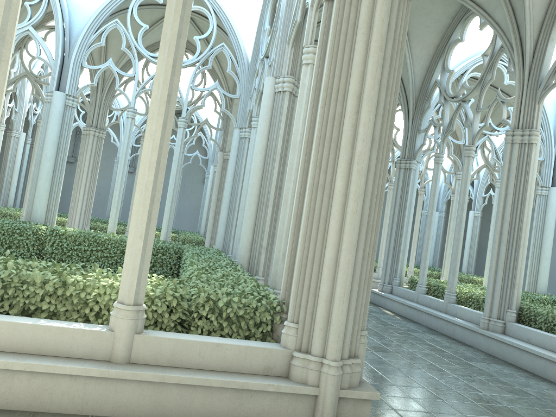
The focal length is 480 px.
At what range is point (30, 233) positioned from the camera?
412 inches

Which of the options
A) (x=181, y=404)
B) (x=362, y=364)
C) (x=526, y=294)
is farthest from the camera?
(x=526, y=294)

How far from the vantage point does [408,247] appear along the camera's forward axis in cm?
1337

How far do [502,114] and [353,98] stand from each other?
6.98m

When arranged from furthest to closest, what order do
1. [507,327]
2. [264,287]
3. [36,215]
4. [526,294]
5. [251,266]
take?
[526,294], [36,215], [507,327], [251,266], [264,287]

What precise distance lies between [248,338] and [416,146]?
10.1 m

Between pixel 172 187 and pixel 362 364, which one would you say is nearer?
pixel 362 364

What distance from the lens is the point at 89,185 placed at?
52.6 feet

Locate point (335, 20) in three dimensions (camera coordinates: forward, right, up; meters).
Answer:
(4.23, 0.51, 1.65)

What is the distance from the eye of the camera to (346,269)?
3905mm

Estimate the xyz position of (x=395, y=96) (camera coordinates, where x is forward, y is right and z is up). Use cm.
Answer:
(431, 105, 100)

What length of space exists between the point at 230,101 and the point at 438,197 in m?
16.2

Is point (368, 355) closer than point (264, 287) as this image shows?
No

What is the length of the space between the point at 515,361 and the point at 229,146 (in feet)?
38.2

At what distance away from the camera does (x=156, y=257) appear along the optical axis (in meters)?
11.2

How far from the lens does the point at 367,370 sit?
19.9 ft

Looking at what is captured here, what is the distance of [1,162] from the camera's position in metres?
27.2

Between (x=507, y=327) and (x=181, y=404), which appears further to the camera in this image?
(x=507, y=327)

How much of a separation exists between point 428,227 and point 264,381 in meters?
8.86

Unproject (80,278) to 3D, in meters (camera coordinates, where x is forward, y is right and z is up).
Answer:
(4.09, -1.68, -0.59)

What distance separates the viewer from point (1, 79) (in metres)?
3.67

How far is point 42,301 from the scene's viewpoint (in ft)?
13.6

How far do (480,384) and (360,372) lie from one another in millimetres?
2991
